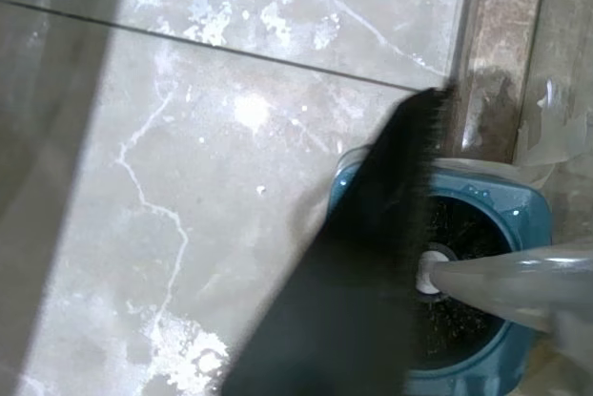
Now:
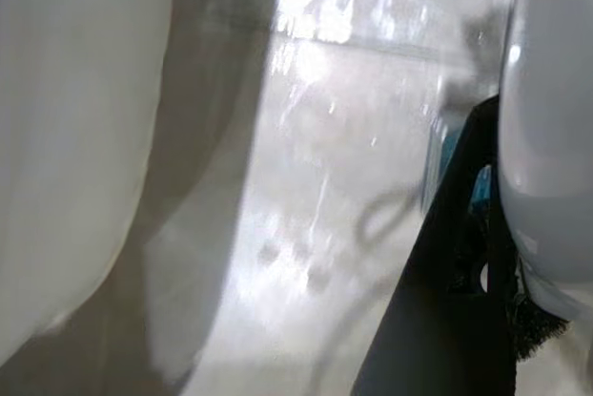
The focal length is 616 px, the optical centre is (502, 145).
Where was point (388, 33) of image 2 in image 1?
[285, 39]
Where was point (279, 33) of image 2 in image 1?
[126, 28]
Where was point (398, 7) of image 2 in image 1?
[299, 5]
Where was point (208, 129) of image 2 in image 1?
[4, 165]
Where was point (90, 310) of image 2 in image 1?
out of view
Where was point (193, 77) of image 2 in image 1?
out of view
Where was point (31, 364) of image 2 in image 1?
out of view
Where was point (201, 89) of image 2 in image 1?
out of view
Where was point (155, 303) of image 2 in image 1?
out of view
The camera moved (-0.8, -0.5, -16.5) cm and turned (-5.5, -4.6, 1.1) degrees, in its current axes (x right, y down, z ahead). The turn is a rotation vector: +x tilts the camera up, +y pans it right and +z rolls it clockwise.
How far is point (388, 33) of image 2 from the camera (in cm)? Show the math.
Same point in image 1: (285, 39)
Lens distortion: small
Without the rotation = (285, 39) rotated by (5.5, 4.6, -1.1) degrees = (333, -16)
Disparity in x = 333 - 388 = -55 px
Pixels from centre = 333 - 502 = -169 px
Depth = (focal length * move right - pixels from centre * move ahead) / disparity = (616 * (-0.8) - (-169) * (-16.5)) / (-55) = (-492.8 - 2788.5) / (-55) = -3281.3 / (-55) = 59.7 cm
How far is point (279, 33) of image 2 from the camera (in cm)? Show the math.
Same point in image 1: (126, 28)
Lens distortion: small
Without the rotation = (126, 28) rotated by (5.5, 4.6, -1.1) degrees = (181, -21)
Disparity in x = 181 - 279 = -98 px
Pixels from centre = 181 - 502 = -321 px
Depth = (focal length * move right - pixels from centre * move ahead) / disparity = (616 * (-0.8) - (-321) * (-16.5)) / (-98) = (-492.8 - 5296.5) / (-98) = -5789.3 / (-98) = 59.1 cm
